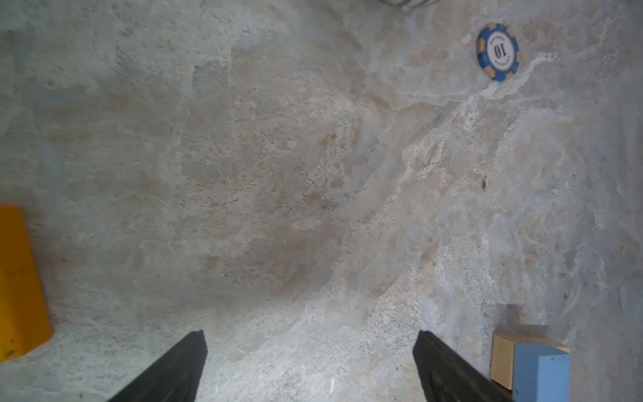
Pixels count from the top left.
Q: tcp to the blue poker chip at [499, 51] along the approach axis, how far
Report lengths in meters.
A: About 0.148 meters along the axis.
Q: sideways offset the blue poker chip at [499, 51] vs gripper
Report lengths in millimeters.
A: About 150 millimeters to the right.
